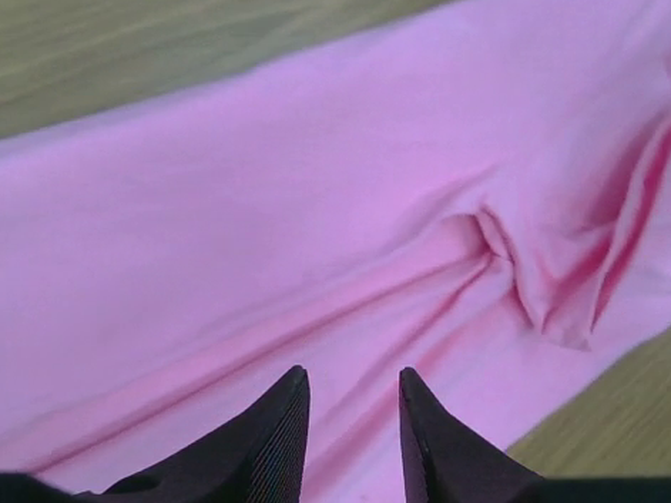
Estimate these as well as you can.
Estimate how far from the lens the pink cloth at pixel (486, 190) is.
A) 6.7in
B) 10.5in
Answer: B
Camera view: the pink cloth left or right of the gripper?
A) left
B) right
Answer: B
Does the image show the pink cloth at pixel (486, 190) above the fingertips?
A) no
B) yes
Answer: B
